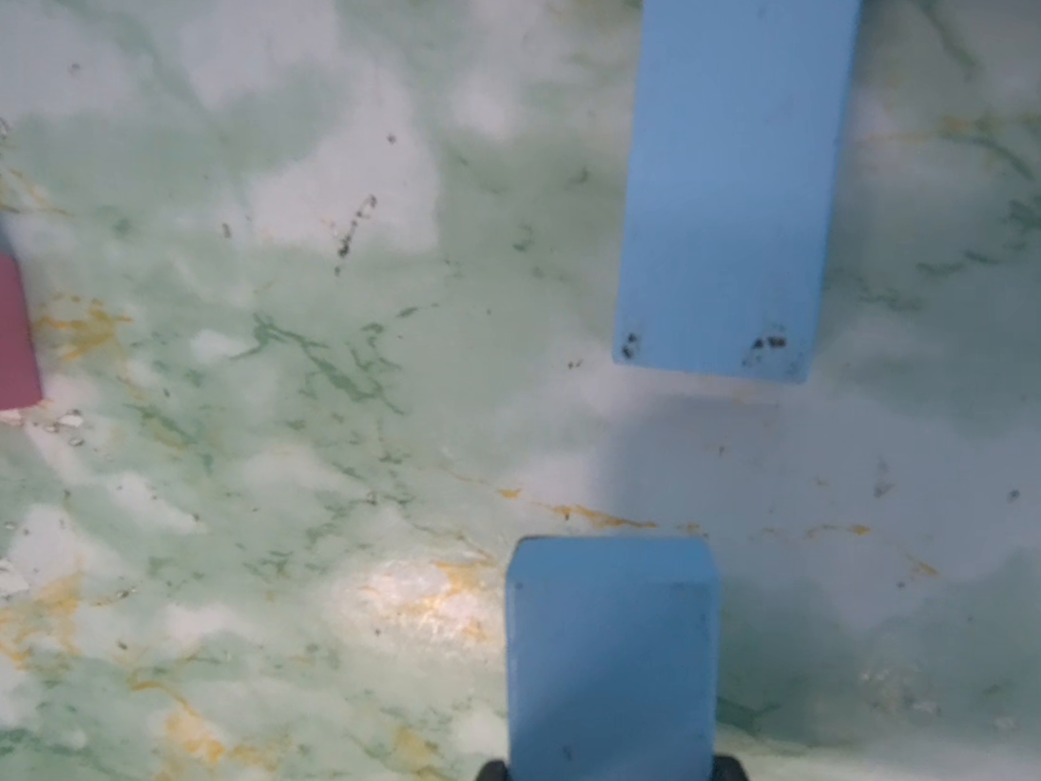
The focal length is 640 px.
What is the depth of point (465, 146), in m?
0.110
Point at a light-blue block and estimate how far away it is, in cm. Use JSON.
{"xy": [609, 602], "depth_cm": 8.1}
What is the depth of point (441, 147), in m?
0.110
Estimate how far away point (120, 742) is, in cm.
14.4
